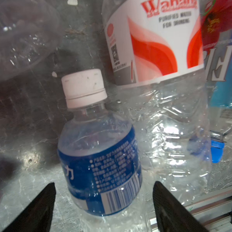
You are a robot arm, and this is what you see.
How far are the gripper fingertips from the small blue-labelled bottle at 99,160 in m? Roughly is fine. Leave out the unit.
0.03

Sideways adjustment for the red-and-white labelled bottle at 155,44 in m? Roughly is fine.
right by 0.03

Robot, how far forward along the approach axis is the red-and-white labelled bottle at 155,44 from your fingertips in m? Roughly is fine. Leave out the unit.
0.03

